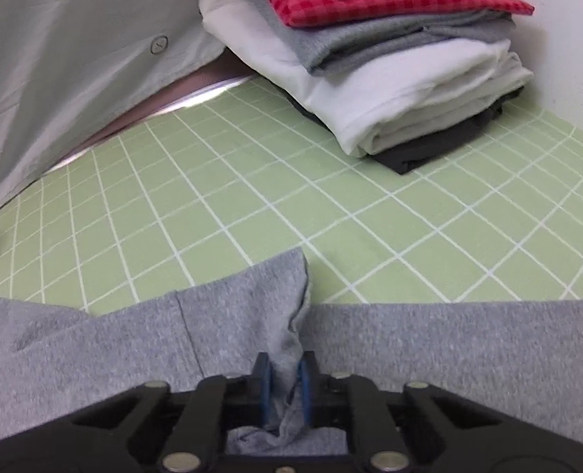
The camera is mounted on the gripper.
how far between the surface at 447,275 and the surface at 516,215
8.9 centimetres.
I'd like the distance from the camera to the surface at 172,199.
28.8 centimetres.
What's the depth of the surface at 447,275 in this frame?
20.1 centimetres.
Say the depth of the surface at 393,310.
18.5 centimetres.
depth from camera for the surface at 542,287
18.3 centimetres.
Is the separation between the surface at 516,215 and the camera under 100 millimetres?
No.
